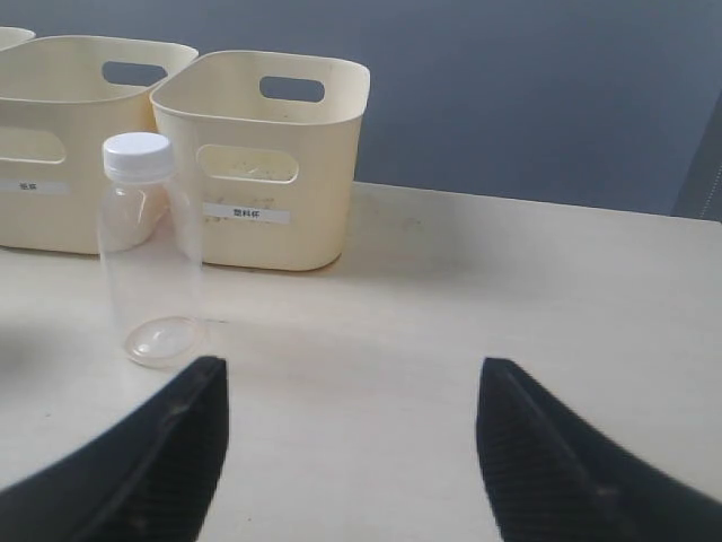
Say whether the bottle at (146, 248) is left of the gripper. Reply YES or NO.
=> YES
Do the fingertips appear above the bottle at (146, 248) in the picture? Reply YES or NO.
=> NO.
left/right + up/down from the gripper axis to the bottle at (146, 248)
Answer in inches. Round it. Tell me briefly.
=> Move the gripper 5in to the left and 2in down.
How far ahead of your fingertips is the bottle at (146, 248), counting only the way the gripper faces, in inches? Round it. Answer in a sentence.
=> The forward offset of the bottle at (146, 248) from the gripper's fingertips along the tool axis is 9in.
